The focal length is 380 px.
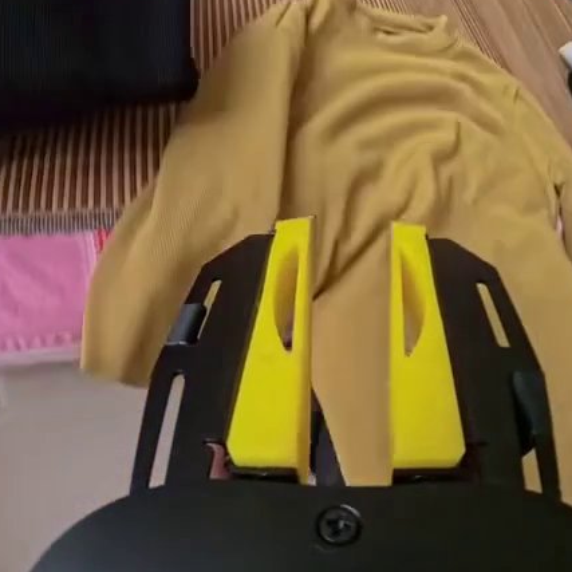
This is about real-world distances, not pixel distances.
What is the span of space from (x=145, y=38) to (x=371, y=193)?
21.9cm

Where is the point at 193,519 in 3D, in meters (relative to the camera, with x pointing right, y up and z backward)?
(-0.016, -0.037, -0.054)

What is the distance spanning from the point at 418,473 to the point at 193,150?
251mm

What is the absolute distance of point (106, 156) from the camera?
0.875 feet

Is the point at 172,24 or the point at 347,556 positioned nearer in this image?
the point at 347,556

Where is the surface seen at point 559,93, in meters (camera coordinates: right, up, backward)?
(0.595, 0.418, -0.617)

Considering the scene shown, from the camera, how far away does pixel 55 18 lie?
0.15 m

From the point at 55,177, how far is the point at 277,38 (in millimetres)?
217

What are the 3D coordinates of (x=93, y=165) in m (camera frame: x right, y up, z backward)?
(-0.149, 0.085, -0.263)

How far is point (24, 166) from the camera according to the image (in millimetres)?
246

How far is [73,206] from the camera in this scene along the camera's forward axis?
0.833 ft

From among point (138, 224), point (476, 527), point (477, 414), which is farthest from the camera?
point (138, 224)

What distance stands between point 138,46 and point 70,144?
11.4 centimetres

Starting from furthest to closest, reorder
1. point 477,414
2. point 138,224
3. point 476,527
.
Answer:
point 138,224 → point 477,414 → point 476,527

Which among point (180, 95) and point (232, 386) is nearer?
point (232, 386)

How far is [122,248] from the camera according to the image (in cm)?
24.4

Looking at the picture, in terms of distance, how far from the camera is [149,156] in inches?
10.80

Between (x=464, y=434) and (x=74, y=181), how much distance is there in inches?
11.47

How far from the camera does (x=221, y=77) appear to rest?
277 millimetres

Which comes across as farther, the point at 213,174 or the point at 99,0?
the point at 213,174

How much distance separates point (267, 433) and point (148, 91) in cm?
21.1

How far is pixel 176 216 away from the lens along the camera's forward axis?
0.25 m

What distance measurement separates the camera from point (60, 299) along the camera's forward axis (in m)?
0.25
